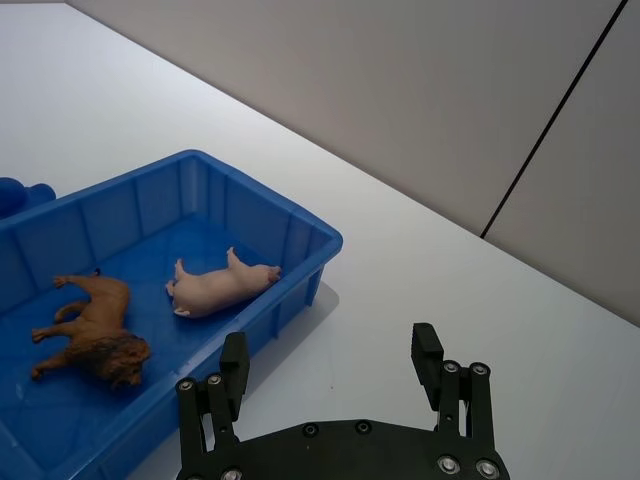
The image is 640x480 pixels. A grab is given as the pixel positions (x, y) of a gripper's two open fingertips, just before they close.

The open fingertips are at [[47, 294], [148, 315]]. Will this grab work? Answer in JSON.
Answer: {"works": false, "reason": "blocked"}

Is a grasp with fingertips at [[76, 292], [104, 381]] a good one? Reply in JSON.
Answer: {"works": false, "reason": "finger_hits_object"}

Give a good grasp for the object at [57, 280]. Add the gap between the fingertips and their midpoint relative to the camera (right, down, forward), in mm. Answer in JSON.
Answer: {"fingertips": [[48, 386], [143, 294]], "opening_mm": 88, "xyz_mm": [-155, 68, 280]}

